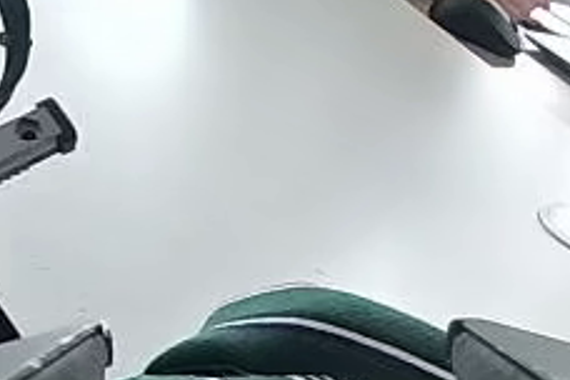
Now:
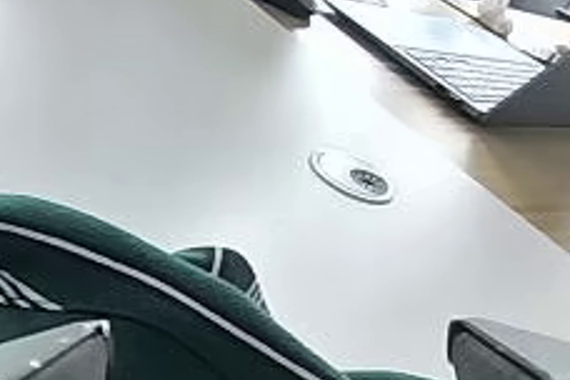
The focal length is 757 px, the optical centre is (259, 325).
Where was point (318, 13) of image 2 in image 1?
[523, 51]
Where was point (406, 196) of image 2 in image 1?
out of view
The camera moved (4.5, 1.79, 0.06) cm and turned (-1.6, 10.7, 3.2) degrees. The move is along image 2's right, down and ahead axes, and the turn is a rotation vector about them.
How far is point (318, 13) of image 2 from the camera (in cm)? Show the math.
Same point in image 1: (523, 51)
Lens distortion: small
Without the rotation = (523, 51) rotated by (1.6, -10.7, -3.2) degrees = (359, 29)
Shift in x = 359 - 318 = 41 px
Pixels from centre = 359 - 259 = 100 px
Depth = (focal length * move right - pixels from centre * move ahead) / shift = (757 * 4.5 - 100 * 0.06) / 41 = (3406.5 - 6) / 41 = 3400.5 / 41 = 82.9 cm
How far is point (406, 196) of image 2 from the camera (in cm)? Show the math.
Same point in image 1: out of view, so can't triangulate
Depth by eye: about 51.0 cm
